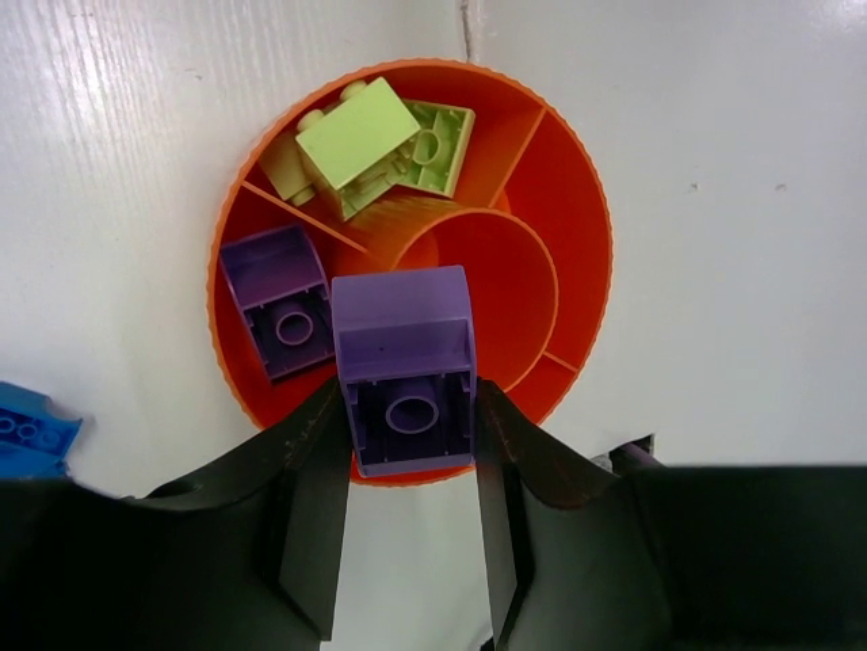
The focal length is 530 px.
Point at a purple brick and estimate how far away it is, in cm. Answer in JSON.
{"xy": [404, 339], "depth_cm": 12.3}
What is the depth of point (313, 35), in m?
0.229
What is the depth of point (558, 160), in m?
0.200
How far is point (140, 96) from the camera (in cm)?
21.0
